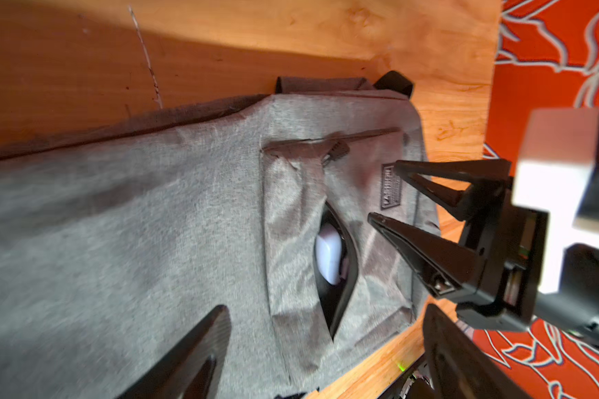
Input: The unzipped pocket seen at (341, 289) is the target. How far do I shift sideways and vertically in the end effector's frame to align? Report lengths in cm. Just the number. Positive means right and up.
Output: [+2.0, -9.6]
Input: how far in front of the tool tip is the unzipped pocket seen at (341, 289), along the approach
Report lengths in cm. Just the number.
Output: 9.6
